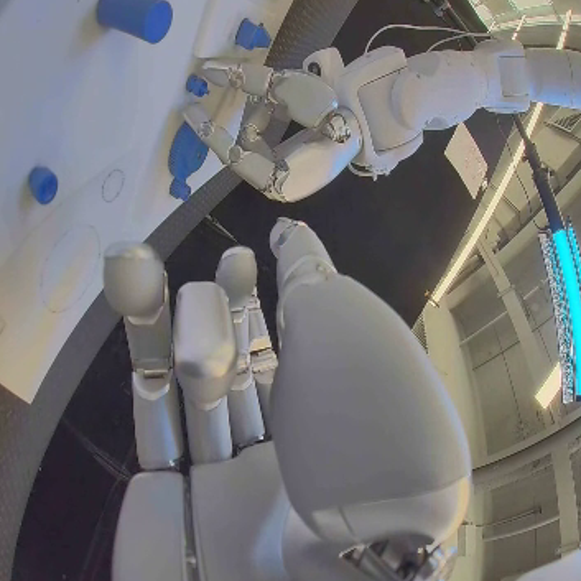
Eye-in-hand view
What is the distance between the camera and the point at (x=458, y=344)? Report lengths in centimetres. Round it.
221 centimetres.
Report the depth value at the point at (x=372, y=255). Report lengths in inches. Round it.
42 inches.
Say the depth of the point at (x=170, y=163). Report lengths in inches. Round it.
8 inches.
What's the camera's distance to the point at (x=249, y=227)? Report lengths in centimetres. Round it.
102 centimetres.
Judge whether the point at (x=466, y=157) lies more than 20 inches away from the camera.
Yes.
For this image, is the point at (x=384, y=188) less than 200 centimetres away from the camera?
Yes.
